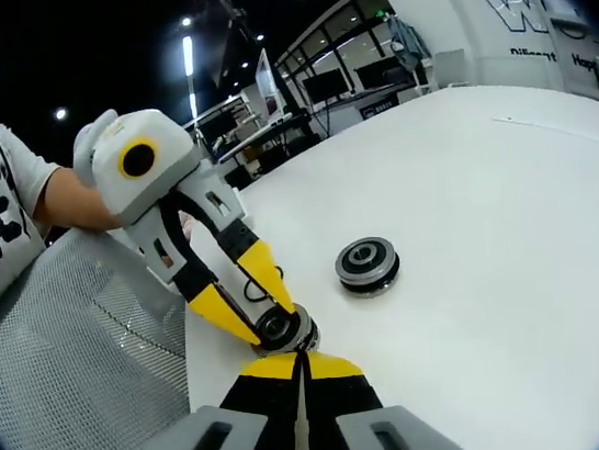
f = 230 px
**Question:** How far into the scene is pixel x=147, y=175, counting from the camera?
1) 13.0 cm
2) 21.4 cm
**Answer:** 1)

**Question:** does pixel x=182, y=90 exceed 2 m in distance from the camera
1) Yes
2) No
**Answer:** 1)

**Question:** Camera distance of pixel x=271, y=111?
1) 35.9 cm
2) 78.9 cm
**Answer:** 2)

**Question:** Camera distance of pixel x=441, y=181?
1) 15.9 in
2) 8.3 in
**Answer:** 2)

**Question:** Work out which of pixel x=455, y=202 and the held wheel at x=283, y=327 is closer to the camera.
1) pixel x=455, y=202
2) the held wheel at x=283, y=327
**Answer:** 2)

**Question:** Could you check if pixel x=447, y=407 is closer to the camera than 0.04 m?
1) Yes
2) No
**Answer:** 2)

